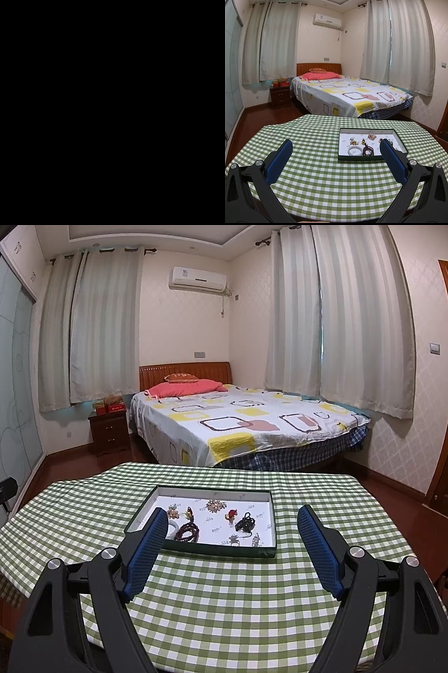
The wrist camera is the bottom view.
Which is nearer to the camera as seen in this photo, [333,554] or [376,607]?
[333,554]

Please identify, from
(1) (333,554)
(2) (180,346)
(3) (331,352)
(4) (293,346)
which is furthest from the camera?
(2) (180,346)

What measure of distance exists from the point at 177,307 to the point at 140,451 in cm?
202.8

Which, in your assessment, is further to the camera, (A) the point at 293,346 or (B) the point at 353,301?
(A) the point at 293,346

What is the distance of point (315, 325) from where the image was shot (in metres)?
1.61

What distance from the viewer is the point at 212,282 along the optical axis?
2.39 meters

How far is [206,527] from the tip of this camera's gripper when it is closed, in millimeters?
378

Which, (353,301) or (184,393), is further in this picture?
(184,393)

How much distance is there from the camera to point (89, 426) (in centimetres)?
229.0

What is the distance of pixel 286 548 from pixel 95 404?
249.2cm

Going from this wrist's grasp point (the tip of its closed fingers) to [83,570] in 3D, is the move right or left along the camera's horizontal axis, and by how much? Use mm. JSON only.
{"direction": "left", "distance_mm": 68}

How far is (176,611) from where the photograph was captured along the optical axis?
26.7 centimetres

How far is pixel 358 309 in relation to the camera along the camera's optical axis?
1.16 meters

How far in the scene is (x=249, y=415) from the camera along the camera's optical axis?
1252mm

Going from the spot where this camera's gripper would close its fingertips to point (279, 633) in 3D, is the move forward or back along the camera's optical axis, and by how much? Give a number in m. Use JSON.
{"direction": "forward", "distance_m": 0.093}

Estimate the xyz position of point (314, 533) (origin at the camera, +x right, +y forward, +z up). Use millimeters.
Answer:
(45, 93, -42)

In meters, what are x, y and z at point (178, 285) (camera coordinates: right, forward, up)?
(-0.654, 2.235, 2.283)

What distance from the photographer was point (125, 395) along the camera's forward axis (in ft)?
7.88

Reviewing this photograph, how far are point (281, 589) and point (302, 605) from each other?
0.174ft

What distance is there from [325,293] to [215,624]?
7.496 ft

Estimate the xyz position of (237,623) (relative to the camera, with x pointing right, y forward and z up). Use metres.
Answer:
(0.018, 0.245, -0.271)

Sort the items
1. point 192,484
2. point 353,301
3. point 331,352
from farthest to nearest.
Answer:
point 331,352 > point 353,301 > point 192,484

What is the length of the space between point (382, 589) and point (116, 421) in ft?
8.16

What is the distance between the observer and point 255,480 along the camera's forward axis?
70.7 cm

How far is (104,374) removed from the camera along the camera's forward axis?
6.993 ft

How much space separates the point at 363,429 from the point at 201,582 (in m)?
1.59

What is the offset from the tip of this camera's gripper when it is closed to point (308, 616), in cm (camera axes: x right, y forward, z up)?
(12.7, 11.3, -22.9)
